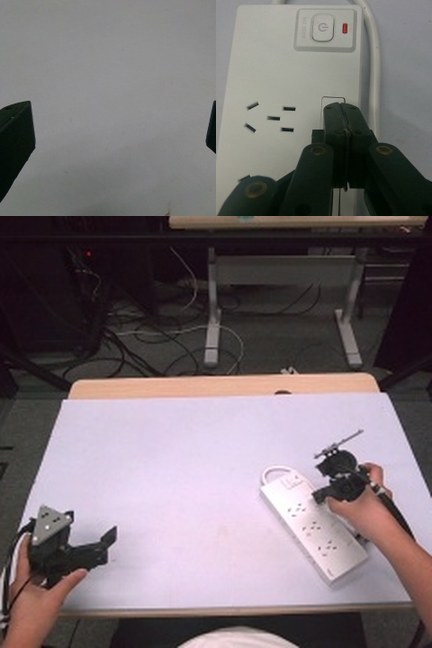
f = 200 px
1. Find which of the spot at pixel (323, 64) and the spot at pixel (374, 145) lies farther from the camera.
It would be the spot at pixel (323, 64).
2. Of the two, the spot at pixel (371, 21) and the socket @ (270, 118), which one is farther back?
The spot at pixel (371, 21) is deeper.
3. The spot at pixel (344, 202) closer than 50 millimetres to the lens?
no
